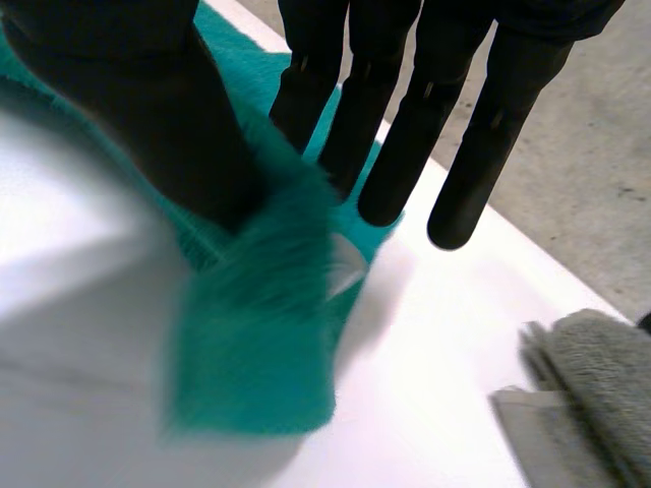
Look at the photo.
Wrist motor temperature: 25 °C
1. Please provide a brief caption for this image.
Robotic hand handling a cloth
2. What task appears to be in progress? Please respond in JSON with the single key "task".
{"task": "manipulating a cloth on a white surface"}
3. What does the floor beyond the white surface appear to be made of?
The floor appears to be made of concrete.
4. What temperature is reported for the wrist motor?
The reported wrist motor temperature is 25 °C.
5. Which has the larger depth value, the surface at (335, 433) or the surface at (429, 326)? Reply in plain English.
Comparing how far the surface at (335, 433) and the surface at (429, 326) are from the camera, the farther is the surface at (429, 326).
